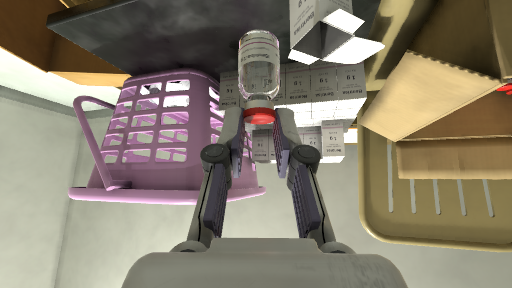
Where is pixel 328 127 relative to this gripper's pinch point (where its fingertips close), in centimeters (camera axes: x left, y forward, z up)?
(-13.0, 23.3, 2.4)

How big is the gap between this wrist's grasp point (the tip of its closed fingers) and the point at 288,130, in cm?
2.5

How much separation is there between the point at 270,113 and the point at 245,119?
0.018 meters

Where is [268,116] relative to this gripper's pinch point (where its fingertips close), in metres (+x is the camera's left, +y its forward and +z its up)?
(-0.006, -0.006, 0.011)

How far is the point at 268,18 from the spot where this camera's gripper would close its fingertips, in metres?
0.165

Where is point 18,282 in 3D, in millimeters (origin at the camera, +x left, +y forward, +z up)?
(1691, 1438, -986)

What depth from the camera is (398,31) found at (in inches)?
12.07

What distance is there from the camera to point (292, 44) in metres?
0.174

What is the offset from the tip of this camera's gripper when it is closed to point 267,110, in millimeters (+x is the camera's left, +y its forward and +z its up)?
(-5, -8, 15)

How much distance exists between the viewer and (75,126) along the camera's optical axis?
1.823m

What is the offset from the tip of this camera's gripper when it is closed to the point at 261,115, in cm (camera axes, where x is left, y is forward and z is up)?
(-0.1, -0.8, 1.1)

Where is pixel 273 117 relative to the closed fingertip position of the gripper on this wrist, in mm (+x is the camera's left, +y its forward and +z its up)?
(-9, -4, 11)

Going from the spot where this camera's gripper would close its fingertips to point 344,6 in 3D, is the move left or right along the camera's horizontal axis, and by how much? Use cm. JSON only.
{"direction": "right", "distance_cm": 6.8}

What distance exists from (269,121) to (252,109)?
0.018 meters

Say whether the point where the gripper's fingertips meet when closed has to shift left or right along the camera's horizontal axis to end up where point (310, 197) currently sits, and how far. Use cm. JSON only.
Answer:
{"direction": "right", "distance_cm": 2.0}

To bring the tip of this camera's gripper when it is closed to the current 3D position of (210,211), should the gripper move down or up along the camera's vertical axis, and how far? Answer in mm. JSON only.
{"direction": "down", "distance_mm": 32}

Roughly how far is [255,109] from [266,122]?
0.019 meters

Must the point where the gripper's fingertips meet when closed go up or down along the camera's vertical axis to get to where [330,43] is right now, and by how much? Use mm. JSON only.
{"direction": "up", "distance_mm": 84}

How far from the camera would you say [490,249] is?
42.1 centimetres

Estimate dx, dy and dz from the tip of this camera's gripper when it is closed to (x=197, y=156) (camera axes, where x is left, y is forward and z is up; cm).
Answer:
(8.3, 14.2, -2.4)
